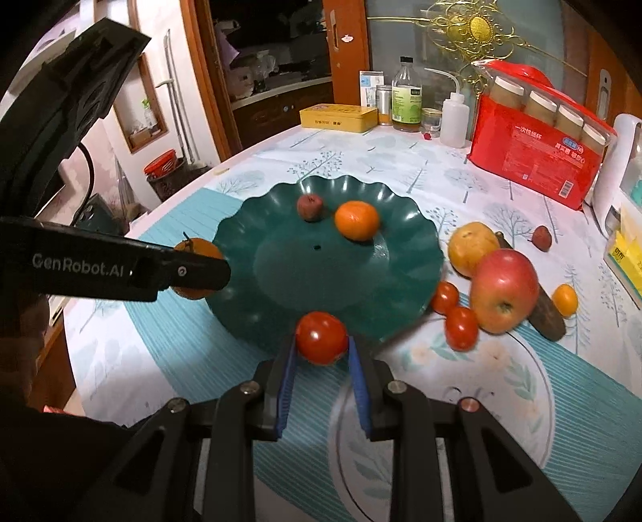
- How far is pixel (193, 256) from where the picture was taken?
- 11.5 centimeters
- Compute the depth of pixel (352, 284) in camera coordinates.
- 22.2 centimeters
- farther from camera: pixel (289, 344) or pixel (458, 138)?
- Pixel (458, 138)
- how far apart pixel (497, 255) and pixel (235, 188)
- 38.1 centimeters
